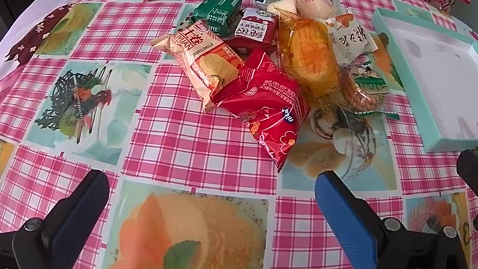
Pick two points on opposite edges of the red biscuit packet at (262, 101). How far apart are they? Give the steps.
Real size ~ 6.4 cm
Edge pixels: (237, 76), (297, 136)
Apparent size = sqrt((297 - 237)**2 + (136 - 76)**2) = 85 px
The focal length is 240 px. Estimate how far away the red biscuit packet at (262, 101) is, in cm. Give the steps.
Depth = focal length * real size / apparent size = 240 * 6.4 / 85 = 18.1 cm
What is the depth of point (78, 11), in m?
0.325
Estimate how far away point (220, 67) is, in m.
0.207
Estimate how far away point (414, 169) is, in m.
0.173
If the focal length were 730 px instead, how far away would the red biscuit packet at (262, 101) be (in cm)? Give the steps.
Depth = focal length * real size / apparent size = 730 * 6.4 / 85 = 55.0 cm
